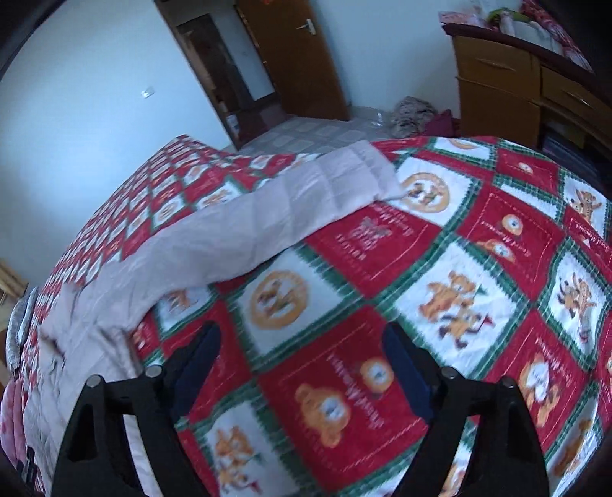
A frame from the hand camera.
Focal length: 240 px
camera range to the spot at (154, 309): 26.3 centimetres
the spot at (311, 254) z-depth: 21.0 centimetres
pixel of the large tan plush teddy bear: Not found
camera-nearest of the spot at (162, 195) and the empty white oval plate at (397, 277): Not in view
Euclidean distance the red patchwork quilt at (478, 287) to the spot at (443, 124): 115.2 centimetres
